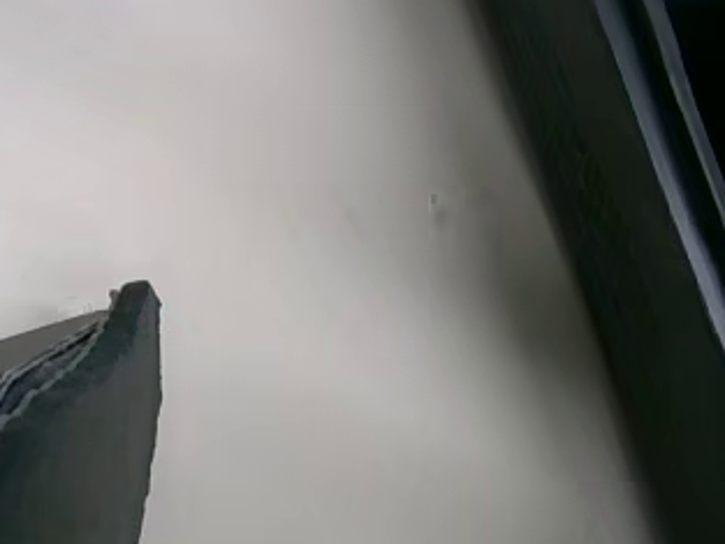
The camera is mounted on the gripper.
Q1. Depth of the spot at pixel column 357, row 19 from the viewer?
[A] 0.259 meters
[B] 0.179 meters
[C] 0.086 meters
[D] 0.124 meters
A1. [D] 0.124 meters

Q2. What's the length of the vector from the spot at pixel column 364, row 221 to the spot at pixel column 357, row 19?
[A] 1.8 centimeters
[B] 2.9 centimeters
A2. [B] 2.9 centimeters

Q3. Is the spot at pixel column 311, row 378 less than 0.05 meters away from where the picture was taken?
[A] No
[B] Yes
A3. [A] No

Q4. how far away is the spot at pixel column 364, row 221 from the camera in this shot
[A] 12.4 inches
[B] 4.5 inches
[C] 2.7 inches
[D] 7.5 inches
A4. [B] 4.5 inches

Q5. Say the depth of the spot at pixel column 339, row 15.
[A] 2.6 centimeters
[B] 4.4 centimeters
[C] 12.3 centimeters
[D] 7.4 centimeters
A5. [C] 12.3 centimeters

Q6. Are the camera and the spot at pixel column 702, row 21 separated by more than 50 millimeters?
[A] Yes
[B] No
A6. [A] Yes

